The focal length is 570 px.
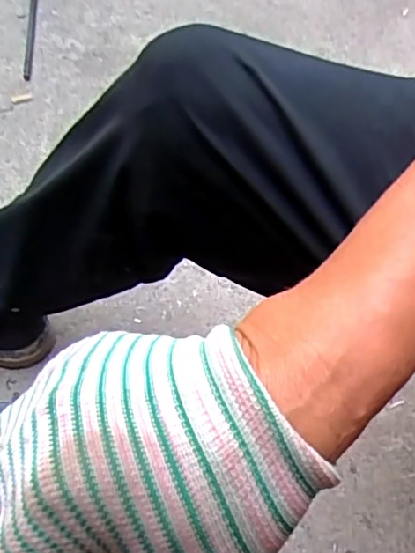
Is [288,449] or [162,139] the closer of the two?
[288,449]

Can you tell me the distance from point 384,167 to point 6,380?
55.6 centimetres

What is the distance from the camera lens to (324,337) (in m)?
0.191

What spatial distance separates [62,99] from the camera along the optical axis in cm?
97.2

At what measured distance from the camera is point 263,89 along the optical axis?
37.0 centimetres

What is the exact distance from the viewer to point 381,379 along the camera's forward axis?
189 millimetres

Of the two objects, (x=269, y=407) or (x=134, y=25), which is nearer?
(x=269, y=407)

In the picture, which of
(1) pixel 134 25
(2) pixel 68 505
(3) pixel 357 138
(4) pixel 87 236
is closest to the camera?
(2) pixel 68 505

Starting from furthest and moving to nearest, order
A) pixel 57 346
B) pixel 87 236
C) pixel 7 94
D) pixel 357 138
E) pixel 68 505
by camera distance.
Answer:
pixel 7 94
pixel 57 346
pixel 87 236
pixel 357 138
pixel 68 505

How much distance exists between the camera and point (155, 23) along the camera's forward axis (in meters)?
1.075

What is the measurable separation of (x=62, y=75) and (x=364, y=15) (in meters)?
0.543

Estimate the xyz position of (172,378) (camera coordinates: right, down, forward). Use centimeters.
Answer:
(-1.2, 3.4, 18.7)

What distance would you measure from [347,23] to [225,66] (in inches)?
31.69

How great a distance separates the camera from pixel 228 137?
37.9cm

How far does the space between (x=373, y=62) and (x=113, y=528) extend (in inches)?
40.73

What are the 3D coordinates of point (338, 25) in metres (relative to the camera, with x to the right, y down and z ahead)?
(0.240, -0.455, 1.070)

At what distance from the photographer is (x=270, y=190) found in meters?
0.382

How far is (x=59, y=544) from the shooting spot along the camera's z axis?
15.9 cm

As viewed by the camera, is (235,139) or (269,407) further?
(235,139)

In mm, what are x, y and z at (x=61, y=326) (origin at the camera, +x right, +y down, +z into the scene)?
(-193, 67, 753)

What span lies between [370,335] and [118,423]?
0.088m

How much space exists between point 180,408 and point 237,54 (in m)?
0.274

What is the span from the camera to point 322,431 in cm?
18.0
